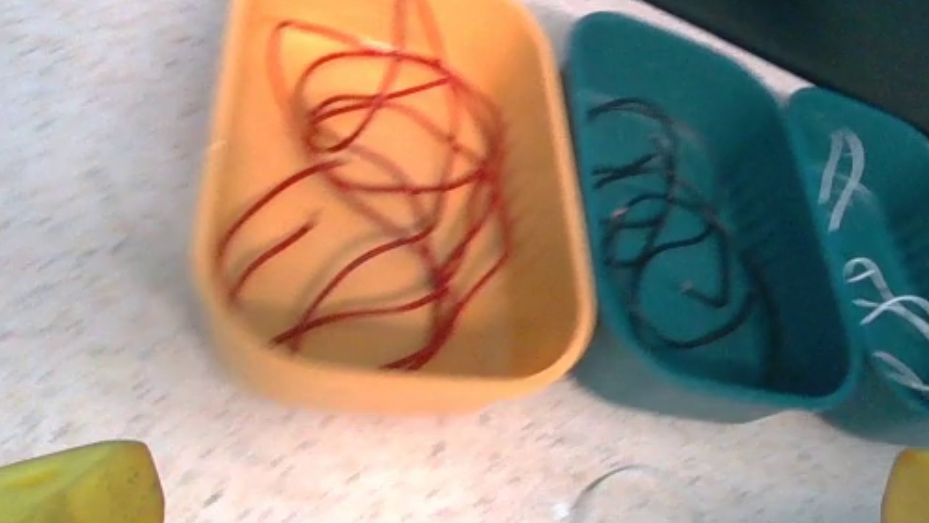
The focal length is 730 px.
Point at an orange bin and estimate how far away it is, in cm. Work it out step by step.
Position in the image: (523, 331)
Edge pixels: (209, 149), (581, 211)
Apparent span = √((581 − 209)² + (211 − 149)²) = 377 px
Physical span ≈ 16.3 cm
Depth = focal length × physical span ÷ apparent span = 730 × 16.3 ÷ 377 = 31.6 cm
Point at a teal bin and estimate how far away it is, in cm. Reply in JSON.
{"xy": [722, 318], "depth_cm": 43.7}
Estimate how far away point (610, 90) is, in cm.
48.9
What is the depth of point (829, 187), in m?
0.561
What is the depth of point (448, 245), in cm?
37.5
